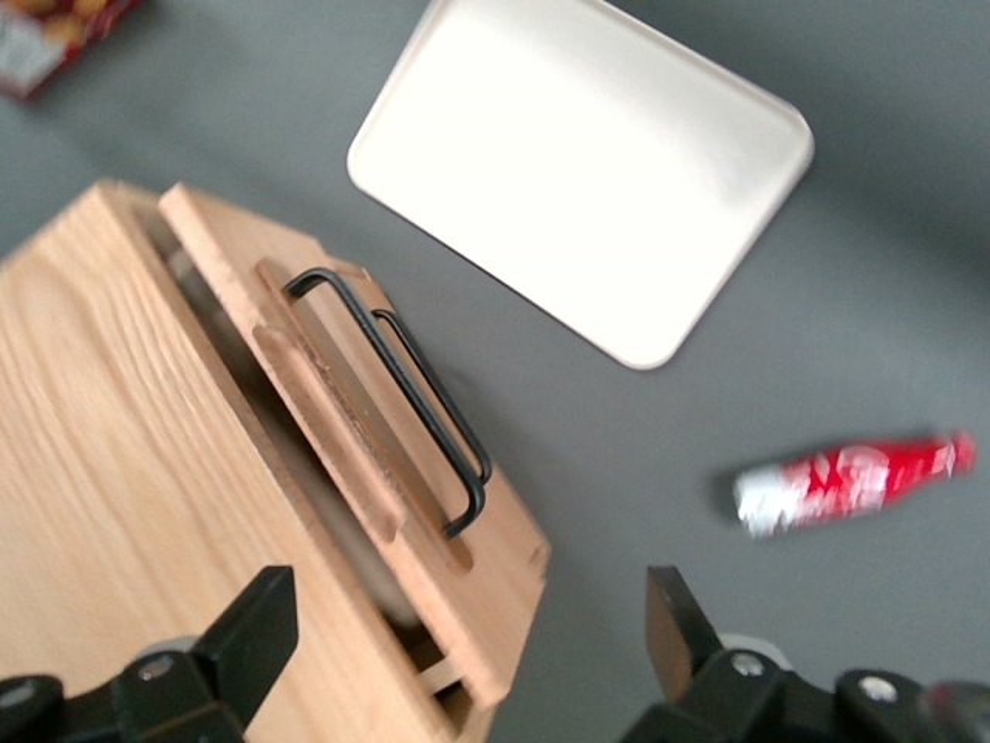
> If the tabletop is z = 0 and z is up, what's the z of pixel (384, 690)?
32.7 cm
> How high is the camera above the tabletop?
58.1 cm
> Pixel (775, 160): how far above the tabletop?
0.0 cm
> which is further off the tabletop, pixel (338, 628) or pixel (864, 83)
pixel (338, 628)
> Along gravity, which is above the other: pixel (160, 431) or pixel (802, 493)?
pixel (160, 431)
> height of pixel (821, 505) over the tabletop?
3.8 cm
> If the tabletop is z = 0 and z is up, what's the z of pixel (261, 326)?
32.2 cm
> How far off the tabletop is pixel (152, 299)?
32.7 cm
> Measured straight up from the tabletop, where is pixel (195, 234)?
32.0 cm
